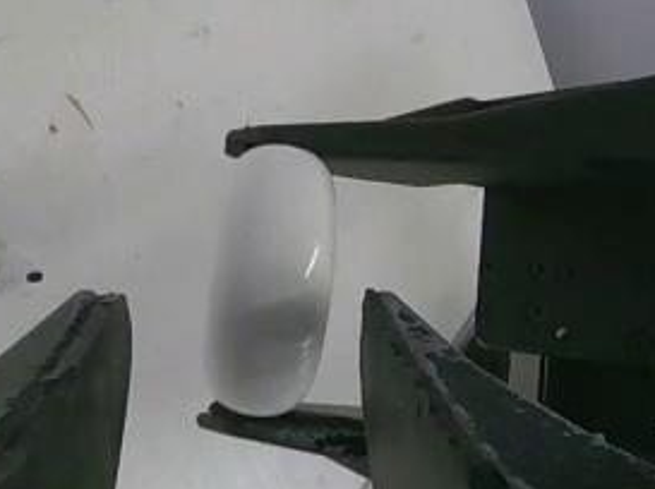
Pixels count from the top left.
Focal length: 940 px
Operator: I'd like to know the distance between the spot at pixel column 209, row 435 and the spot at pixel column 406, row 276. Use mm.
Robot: roughly 191 mm
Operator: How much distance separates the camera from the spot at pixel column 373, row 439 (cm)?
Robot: roughly 13.1 cm
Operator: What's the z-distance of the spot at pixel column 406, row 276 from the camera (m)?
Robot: roughly 0.544 m
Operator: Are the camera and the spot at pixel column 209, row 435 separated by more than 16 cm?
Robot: yes
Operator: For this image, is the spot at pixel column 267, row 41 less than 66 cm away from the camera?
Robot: yes
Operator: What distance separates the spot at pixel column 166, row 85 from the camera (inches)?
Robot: roughly 15.3 in
